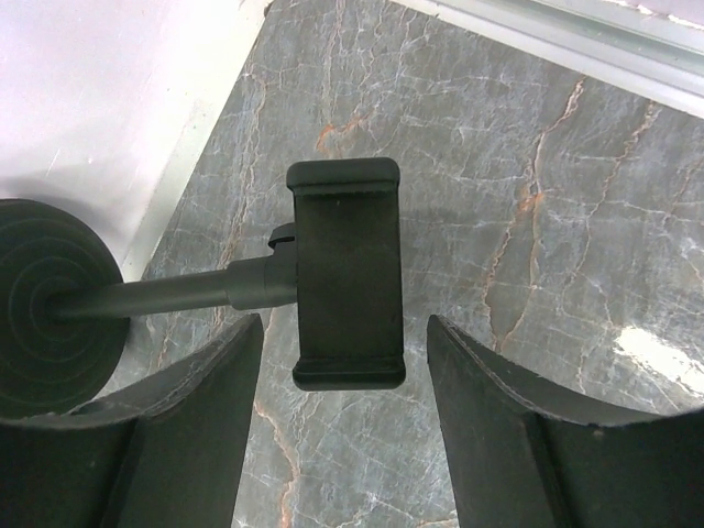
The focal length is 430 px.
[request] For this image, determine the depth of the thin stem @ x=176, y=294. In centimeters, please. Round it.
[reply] 19 cm
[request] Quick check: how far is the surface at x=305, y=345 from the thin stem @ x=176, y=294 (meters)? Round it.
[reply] 0.08 m
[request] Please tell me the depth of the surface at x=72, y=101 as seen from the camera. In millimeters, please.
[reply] 211 mm
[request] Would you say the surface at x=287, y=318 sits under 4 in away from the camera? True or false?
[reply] false
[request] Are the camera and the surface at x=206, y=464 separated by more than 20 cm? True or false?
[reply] false
